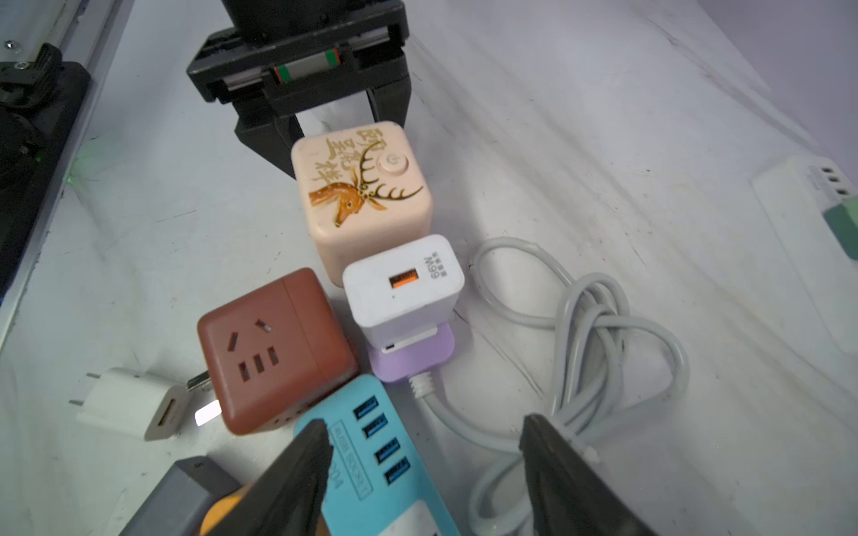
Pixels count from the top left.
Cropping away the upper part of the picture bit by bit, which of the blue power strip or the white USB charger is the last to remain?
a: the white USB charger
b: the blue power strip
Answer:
b
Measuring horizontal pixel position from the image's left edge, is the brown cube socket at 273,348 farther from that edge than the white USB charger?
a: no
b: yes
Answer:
a
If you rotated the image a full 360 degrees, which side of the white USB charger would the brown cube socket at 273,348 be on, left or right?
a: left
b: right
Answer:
a
